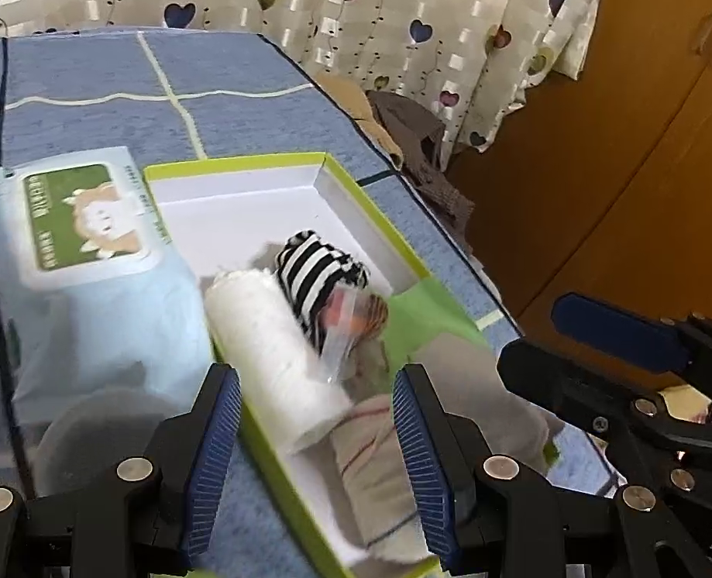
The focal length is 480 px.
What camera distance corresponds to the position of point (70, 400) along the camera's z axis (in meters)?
0.169

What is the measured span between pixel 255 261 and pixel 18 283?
0.164 metres

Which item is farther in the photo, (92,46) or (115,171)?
(92,46)

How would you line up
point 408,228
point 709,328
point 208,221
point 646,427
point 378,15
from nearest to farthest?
point 646,427 < point 709,328 < point 208,221 < point 408,228 < point 378,15

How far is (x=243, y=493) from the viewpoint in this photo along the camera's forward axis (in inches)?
8.27

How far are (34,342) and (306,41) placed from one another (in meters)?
0.674

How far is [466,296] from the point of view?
35.7cm

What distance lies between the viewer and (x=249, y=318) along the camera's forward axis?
23.7 centimetres

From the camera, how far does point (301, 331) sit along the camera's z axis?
24.6 cm

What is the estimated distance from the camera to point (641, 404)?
0.368 feet

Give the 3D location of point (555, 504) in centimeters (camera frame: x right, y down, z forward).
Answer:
(3.4, 3.7, 7.0)

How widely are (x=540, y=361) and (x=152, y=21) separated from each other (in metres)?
0.637

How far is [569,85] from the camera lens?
2.861 feet

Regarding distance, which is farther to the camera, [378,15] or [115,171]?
[378,15]

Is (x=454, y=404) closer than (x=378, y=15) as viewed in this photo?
Yes

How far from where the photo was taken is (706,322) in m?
0.163

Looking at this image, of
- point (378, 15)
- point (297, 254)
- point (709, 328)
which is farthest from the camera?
point (378, 15)

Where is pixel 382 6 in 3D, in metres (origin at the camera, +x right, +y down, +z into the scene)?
(0.057, -0.506, 0.751)

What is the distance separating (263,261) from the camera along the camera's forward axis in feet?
1.016

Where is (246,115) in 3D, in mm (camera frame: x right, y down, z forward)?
(-102, -164, 421)

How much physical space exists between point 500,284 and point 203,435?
3.731ft

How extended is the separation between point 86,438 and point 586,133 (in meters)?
1.010

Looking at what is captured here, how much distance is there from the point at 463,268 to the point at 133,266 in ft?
0.853
